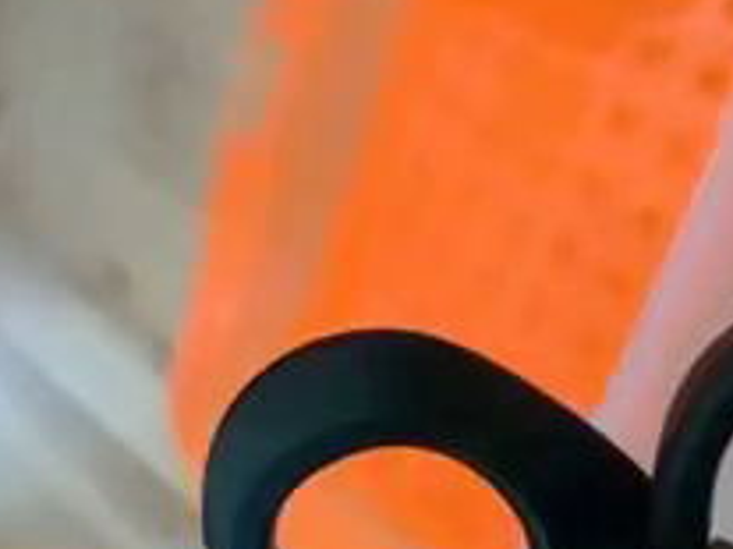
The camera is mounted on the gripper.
Could you estimate how far pixel (724, 40) is from the camera? Tell me briefly.
Answer:
Pixel (724, 40) lies at roughly 23.6 cm from the camera.
Could you estimate how far pixel (189, 501) is from the camera? Tell me briefly.
Answer:
Pixel (189, 501) lies at roughly 38.9 cm from the camera.
Could you estimate how far pixel (100, 391) is from the camera? Tell me briefly.
Answer:
Pixel (100, 391) lies at roughly 42.5 cm from the camera.
